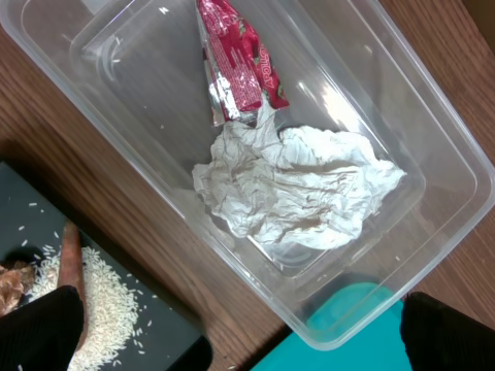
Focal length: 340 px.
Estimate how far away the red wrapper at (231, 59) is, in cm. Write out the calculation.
Real size ≈ 5.3 cm
Endpoints: (205, 64), (267, 53)
Apparent size = √((267 - 205)² + (64 - 53)²) = 63 px
Distance from the camera = focal length · real size / apparent size = 340 · 5.3 / 63 = 28.6 cm
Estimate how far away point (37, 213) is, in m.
0.300
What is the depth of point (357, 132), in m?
0.327
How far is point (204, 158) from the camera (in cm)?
31.2
